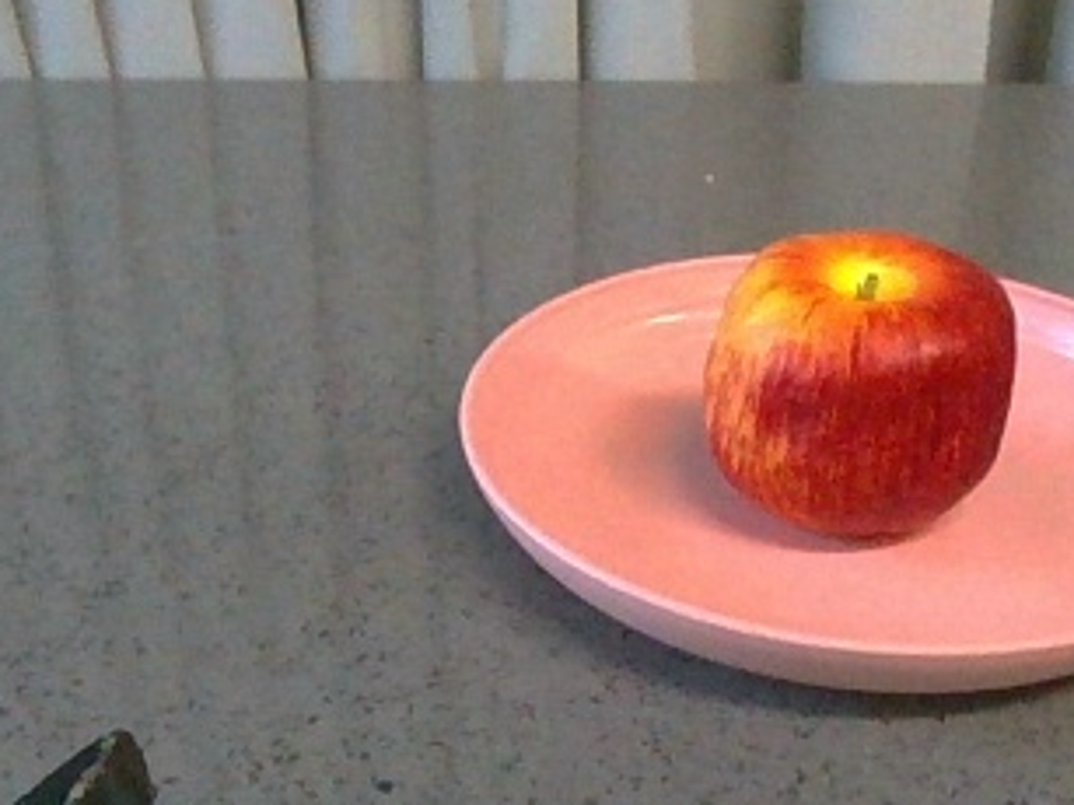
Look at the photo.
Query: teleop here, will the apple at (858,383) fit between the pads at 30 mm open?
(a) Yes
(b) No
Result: b
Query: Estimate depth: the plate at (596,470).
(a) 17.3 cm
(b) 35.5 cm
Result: b
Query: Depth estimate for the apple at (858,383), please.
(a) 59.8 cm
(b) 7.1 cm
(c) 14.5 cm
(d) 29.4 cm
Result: d
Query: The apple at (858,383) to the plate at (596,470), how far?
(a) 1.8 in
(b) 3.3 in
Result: b
